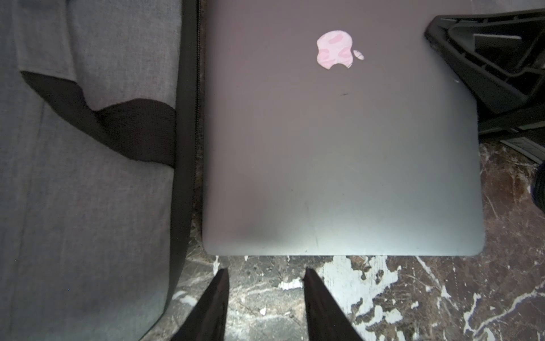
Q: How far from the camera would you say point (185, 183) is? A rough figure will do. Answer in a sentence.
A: It's roughly 0.13 m from the lens.
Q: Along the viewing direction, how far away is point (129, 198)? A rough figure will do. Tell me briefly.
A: 0.11 m, roughly.
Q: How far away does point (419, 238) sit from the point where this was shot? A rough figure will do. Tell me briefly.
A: About 0.14 m from the camera.
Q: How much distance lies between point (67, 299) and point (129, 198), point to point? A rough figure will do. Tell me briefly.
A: Around 0.06 m.
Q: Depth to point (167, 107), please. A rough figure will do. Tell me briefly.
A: Looks like 0.12 m.
